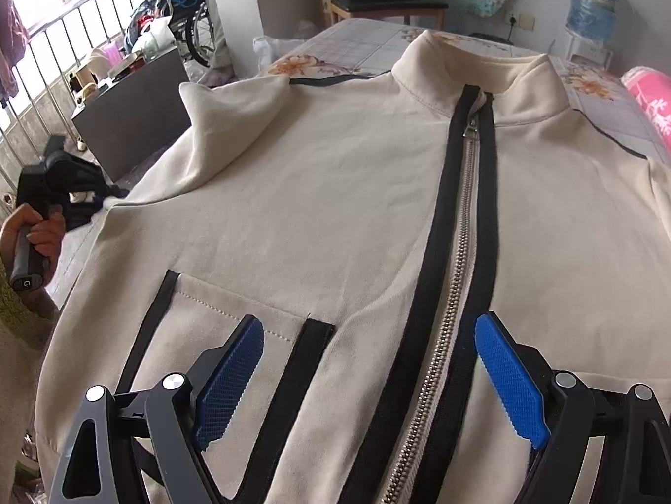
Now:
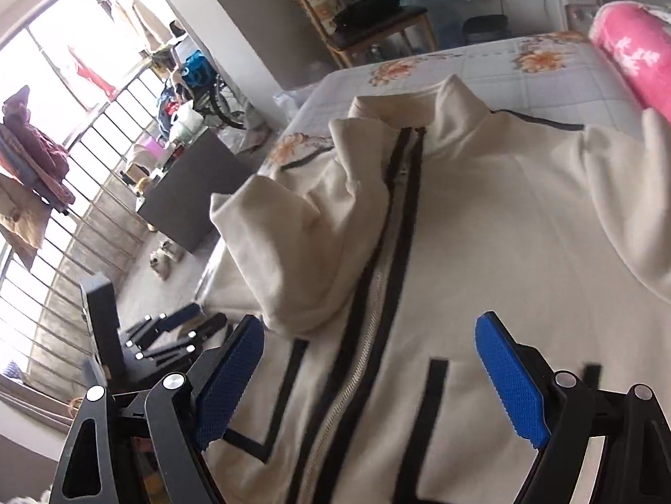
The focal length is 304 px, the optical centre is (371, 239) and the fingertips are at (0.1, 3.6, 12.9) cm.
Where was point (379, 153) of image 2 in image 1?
[434, 100]
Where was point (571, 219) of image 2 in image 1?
[648, 235]
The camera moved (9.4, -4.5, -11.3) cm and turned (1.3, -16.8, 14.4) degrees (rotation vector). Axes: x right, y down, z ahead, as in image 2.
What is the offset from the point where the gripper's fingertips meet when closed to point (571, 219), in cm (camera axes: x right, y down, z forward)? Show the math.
Same point in image 1: (648, 235)
Lens distortion: too large to triangulate
Depth by eye: about 21.2 cm
Right of the camera: about 16.5 cm
Down from the camera: about -1.7 cm
Offset = (right, down, depth) - fingertips = (16.5, -1.7, 21.2) - (0.1, 3.6, 12.9) = (16.4, -5.3, 8.3) cm
If I closed now, would that point be between the fingertips? no
